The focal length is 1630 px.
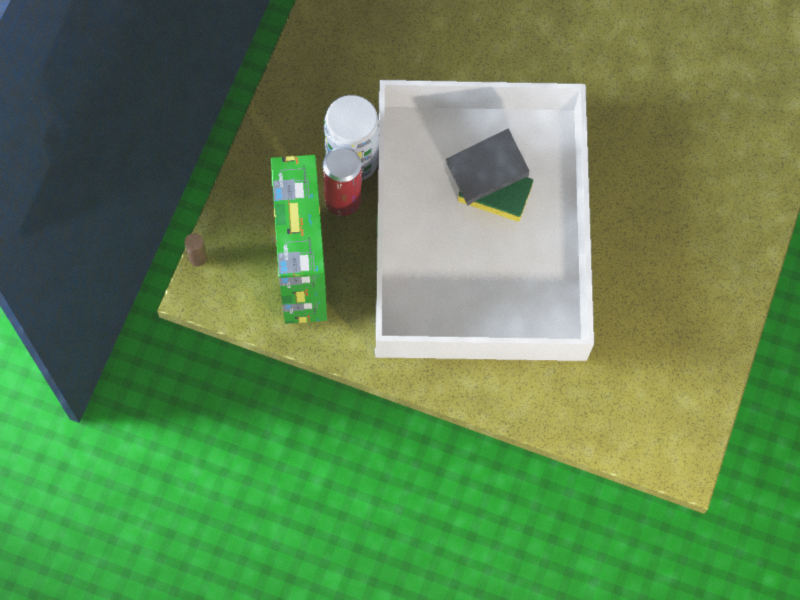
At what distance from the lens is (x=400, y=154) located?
2421mm

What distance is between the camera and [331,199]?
7.671 ft

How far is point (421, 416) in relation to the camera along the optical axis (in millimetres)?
3245

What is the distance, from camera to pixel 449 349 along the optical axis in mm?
2281

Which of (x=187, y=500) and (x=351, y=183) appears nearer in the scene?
(x=351, y=183)

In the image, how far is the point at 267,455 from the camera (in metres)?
3.210

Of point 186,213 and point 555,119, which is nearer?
point 555,119

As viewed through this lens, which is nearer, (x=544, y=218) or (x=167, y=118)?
(x=544, y=218)

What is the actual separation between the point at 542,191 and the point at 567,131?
106mm

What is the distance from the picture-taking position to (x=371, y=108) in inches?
90.23

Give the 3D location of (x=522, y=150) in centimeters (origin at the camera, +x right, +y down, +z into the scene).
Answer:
(18.2, -22.2, 242.9)

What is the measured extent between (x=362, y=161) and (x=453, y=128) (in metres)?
0.176

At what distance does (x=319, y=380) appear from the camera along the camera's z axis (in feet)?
10.711

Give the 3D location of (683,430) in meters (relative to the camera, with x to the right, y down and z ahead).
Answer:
(0.398, 0.183, 2.292)

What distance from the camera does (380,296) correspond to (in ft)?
7.443

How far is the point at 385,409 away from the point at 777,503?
0.792m

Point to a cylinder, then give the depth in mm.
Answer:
(196, 249), 2298 mm

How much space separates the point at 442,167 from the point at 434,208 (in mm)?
67
